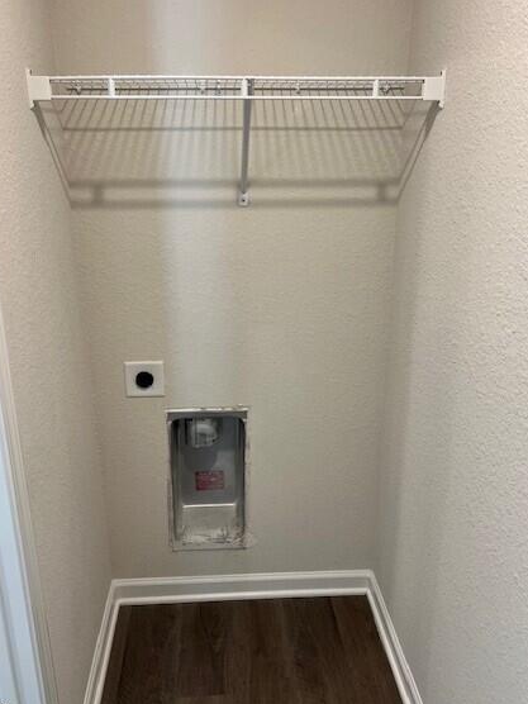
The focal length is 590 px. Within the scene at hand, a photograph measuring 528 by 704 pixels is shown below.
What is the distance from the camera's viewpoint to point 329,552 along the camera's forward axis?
6.82 feet

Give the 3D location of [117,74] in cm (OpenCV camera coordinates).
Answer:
(-38, -72, 152)

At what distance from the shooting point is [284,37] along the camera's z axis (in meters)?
1.52

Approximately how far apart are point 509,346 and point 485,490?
0.99ft

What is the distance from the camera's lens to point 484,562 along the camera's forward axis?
1.17 metres

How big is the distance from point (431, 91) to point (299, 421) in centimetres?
102

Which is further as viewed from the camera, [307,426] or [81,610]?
[307,426]

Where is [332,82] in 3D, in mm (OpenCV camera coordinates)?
(178, -703, 1529)

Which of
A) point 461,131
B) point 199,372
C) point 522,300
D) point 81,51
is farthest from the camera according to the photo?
point 199,372

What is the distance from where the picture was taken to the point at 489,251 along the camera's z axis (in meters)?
1.11

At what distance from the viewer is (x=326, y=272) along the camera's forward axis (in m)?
1.74

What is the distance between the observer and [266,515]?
6.60 feet

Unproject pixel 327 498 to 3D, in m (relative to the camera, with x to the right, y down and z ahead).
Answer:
(0.21, 0.49, 2.00)

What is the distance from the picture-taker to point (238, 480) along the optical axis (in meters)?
2.07

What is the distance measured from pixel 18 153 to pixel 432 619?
1450 millimetres

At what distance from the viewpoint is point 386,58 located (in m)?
1.56

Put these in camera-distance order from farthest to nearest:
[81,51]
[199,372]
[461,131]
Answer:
[199,372] → [81,51] → [461,131]

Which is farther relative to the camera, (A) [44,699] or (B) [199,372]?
(B) [199,372]

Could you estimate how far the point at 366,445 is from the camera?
1939 mm

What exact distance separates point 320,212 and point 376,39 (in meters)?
0.46

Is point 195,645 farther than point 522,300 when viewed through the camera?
Yes

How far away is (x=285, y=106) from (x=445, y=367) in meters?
0.82

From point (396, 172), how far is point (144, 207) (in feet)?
2.34
